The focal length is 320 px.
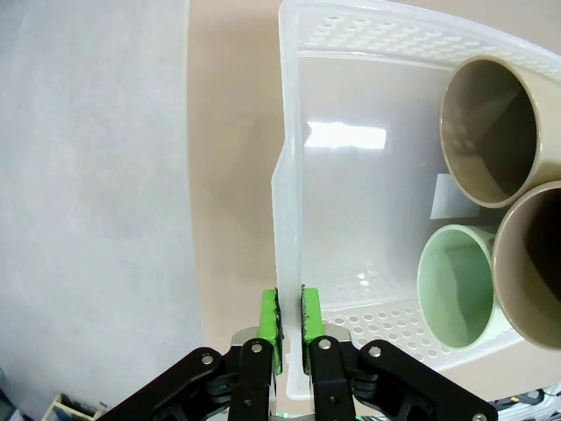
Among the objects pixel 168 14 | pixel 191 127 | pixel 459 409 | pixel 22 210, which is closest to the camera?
pixel 459 409

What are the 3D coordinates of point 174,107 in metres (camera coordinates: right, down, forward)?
(-0.367, -0.372, 1.020)

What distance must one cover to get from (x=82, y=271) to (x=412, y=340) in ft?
5.178

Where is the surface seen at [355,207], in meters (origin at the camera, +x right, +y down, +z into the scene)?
(0.055, -0.005, 0.229)

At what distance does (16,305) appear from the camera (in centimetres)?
156.2

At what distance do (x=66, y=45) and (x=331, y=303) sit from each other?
134.8cm

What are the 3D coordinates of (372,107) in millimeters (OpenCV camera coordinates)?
(63, -73, 203)

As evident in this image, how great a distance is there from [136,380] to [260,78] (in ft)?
6.757

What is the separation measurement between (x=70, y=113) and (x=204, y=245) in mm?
1179

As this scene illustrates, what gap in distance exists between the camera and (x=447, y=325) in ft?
0.610

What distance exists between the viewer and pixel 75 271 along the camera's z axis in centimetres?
135.0

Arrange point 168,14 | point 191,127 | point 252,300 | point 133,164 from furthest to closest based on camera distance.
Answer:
point 133,164 > point 168,14 > point 252,300 > point 191,127

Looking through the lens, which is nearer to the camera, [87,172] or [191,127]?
[191,127]

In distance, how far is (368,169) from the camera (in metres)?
0.220

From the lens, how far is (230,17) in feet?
0.650

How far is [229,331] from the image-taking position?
0.315 metres

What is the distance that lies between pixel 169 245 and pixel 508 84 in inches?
49.58

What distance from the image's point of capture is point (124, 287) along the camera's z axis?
1355mm

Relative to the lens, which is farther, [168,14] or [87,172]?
[87,172]

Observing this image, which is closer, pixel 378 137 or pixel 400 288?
pixel 378 137

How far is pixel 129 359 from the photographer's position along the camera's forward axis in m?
1.587

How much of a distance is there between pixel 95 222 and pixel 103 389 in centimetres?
144.3

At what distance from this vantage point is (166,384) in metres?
0.083
